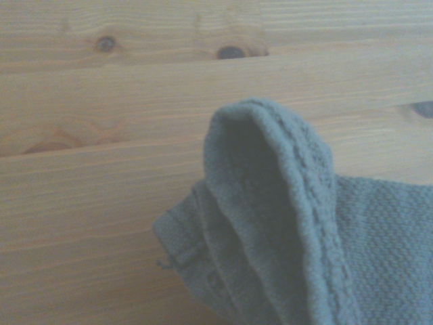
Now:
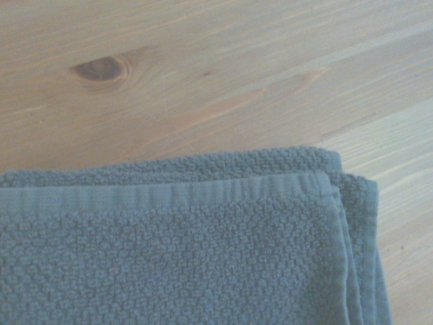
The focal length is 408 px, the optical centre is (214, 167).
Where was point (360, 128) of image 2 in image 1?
out of view
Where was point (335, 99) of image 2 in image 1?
out of view
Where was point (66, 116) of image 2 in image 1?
[408, 139]
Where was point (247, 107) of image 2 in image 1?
out of view
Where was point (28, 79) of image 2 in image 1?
[385, 106]
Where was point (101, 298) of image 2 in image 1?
out of view
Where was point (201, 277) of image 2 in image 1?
out of view
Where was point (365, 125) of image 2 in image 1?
out of view
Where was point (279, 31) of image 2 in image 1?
out of view
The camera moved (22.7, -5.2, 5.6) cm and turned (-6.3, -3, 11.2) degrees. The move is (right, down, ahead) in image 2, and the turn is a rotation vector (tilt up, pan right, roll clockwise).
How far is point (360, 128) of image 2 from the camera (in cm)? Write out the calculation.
Match in image 1: out of view, so can't triangulate
Depth ≈ 26.8 cm
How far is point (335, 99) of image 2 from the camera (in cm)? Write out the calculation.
Match in image 1: out of view, so can't triangulate
Depth ≈ 26.7 cm
